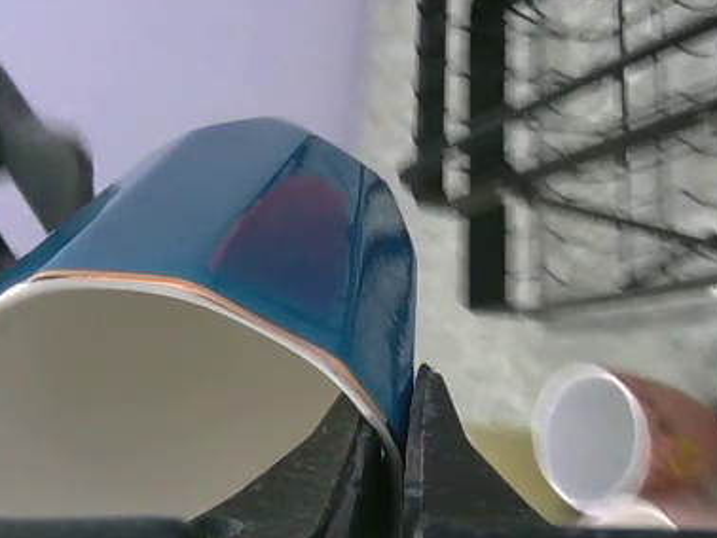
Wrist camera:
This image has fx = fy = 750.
| sensor-to-spot at pixel 84,326 distance | 14.8 centimeters. |
| camera-nearest of the spot at pixel 361,463 and the spot at pixel 403,376 | The spot at pixel 361,463. |
| d_depth(the spot at pixel 562,139, the spot at pixel 501,468) | 11.3 centimeters. |
